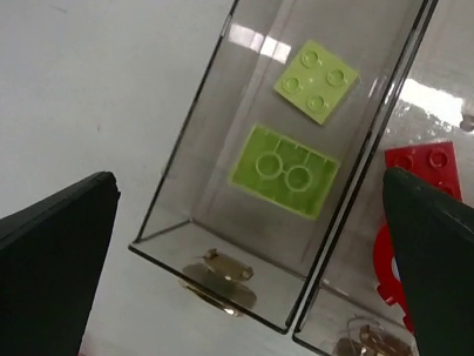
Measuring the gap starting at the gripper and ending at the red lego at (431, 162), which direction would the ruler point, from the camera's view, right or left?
right
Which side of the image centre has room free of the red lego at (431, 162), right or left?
left
